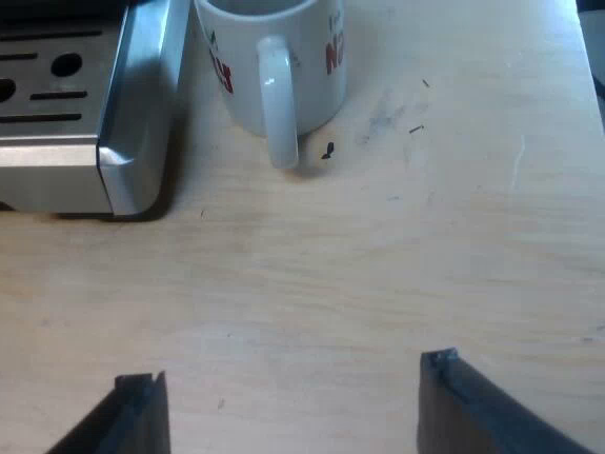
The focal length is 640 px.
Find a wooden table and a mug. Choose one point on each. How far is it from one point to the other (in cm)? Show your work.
Wooden table: pixel (353, 275), depth ≈ 36.3 cm
Mug: pixel (274, 63), depth ≈ 33.1 cm
Difference in the image plane ≈ 11.8 cm
Depth difference = 36.3 - 33.1 = 3.2 cm
Straight-line distance = sqrt(difference in the image plane^2 + depth difference^2) = sqrt(11.8^2 + 3.2^2) = 12.2 cm
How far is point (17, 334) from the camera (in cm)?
36.8
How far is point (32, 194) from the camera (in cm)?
37.6
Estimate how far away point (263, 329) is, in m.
0.354
